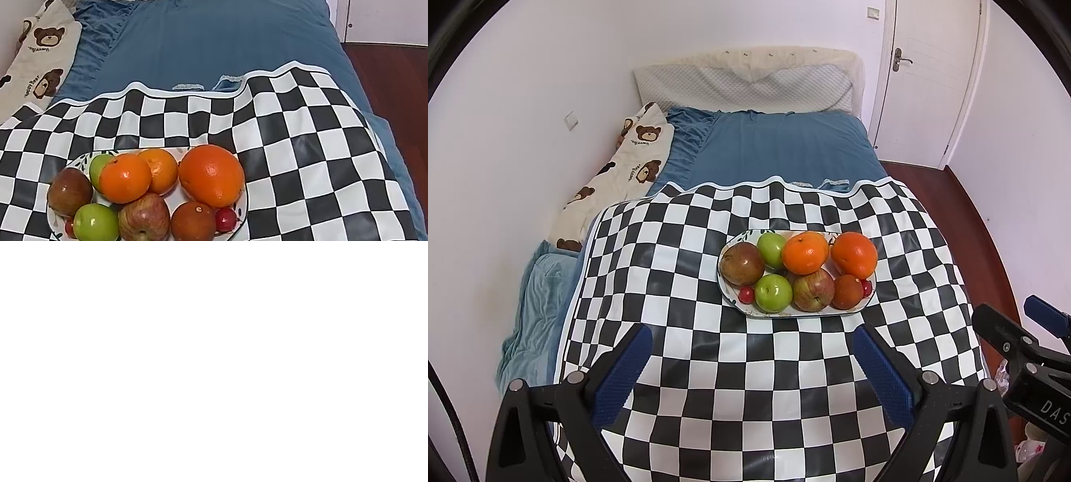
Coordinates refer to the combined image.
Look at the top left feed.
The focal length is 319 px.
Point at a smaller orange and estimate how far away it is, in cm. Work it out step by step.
Pixel: (161, 169)
Edge pixels: (153, 148), (168, 191)
Size in the image = sqrt((168 - 153)^2 + (191 - 148)^2) = 46 px
Actual size: about 6.0 cm
Depth = focal length * actual size / size in the image = 319 * 6.0 / 46 = 41.6 cm
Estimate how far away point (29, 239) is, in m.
0.373
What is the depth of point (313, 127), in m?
0.422
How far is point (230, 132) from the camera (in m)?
0.456
